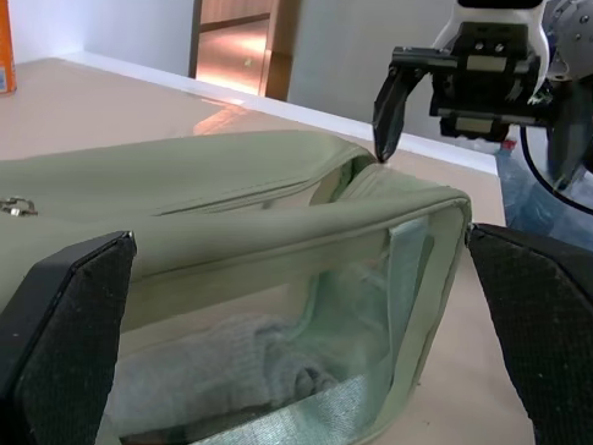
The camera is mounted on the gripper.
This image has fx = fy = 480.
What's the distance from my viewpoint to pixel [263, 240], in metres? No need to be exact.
0.16
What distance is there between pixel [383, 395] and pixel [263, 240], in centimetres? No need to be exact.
14
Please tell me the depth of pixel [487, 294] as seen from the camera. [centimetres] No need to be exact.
10
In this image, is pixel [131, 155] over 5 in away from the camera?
Yes
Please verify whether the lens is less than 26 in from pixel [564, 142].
Yes
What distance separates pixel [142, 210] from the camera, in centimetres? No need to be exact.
18
